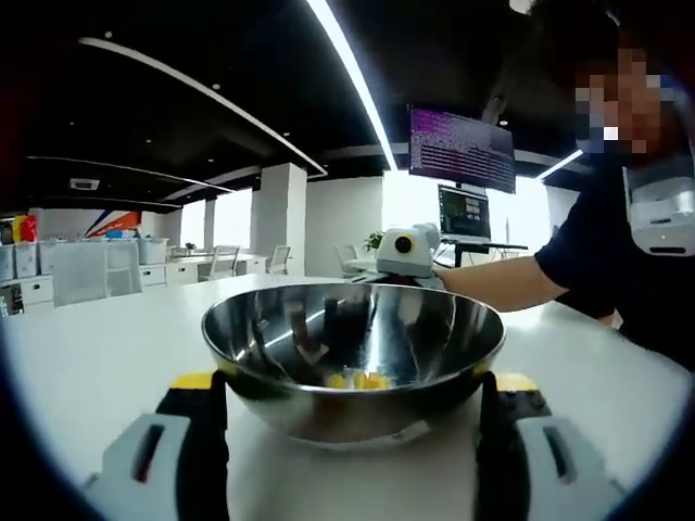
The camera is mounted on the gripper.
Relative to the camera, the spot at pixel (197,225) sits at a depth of 17 ft.
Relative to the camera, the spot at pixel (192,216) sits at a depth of 17 ft.
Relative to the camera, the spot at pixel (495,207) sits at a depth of 14 ft.
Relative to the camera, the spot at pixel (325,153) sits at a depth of 13 ft.
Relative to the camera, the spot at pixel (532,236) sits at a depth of 13 ft.
